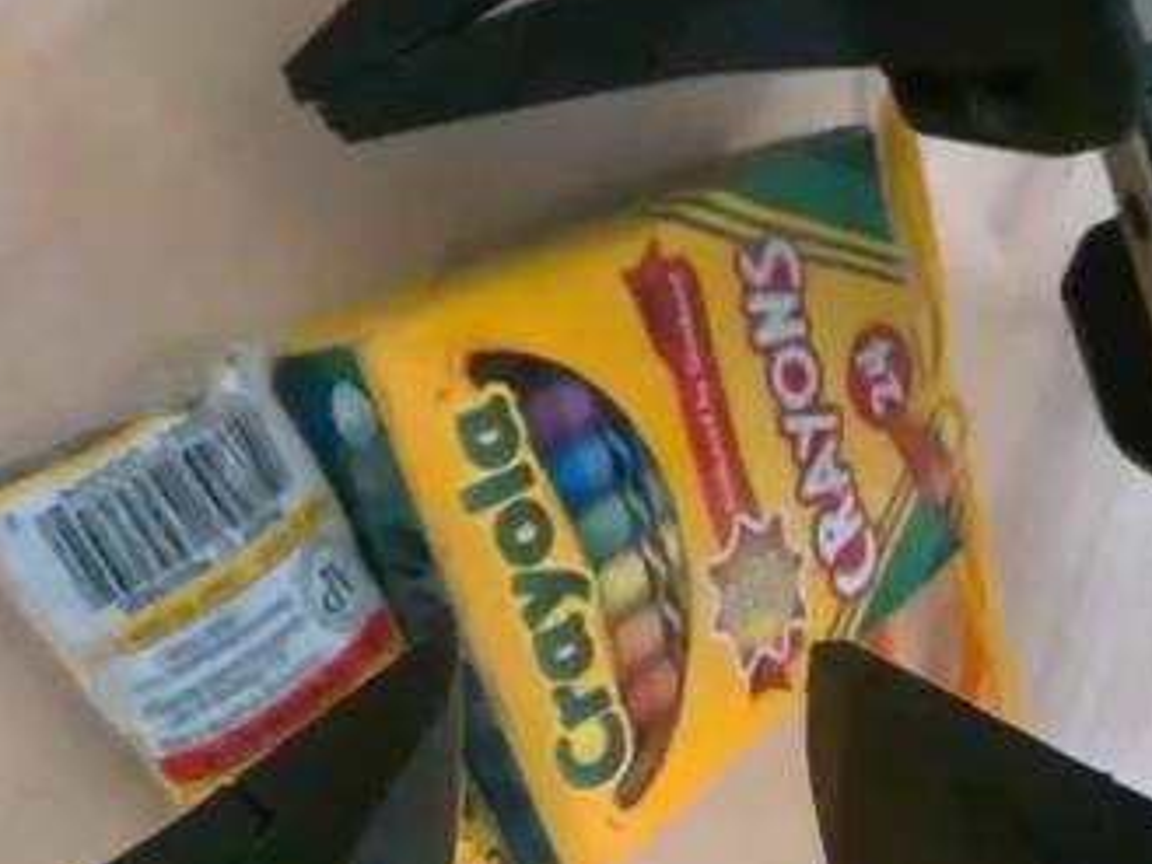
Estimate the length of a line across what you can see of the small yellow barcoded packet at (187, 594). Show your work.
True size ≈ 3.3 cm
Edges: (63, 662), (340, 511)
Size in pixels = √((340 - 63)² + (662 - 511)²) = 315 px
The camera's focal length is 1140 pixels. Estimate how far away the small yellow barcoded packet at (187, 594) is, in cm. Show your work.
Distance = focal length · true size / size in pixels = 1140 · 3.3 / 315 = 11.9 cm
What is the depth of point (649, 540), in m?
0.140
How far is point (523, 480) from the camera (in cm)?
12.9
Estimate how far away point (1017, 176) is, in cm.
26.1
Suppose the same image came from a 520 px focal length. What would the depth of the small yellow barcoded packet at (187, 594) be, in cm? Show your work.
Distance = focal length · true size / size in pixels = 520 · 3.3 / 315 = 5.4 cm
